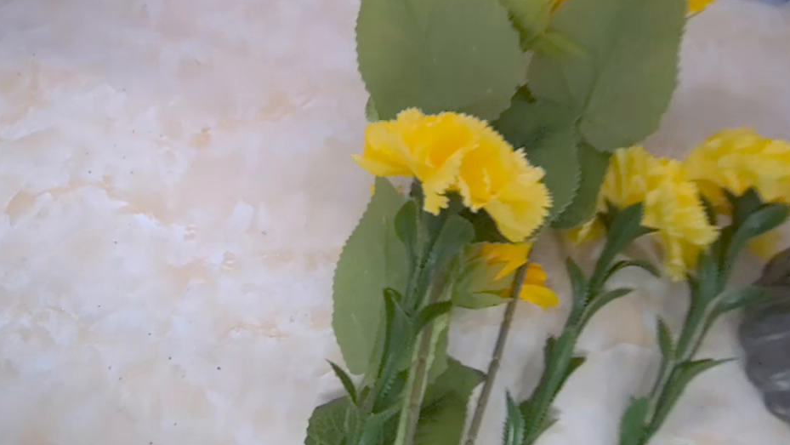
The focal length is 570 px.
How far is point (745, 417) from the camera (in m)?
0.287
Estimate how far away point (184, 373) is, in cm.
30.6
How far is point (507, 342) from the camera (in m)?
0.303
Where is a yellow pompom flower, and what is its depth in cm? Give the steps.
Position in the image: (446, 151)
Edges: (389, 121), (540, 223)
Size in pixels = √((540 − 389)² + (223 − 121)²) = 182 px
Actual size ≈ 6.3 cm
Depth = focal length × actual size ÷ size in pixels = 570 × 6.3 ÷ 182 = 19.7 cm
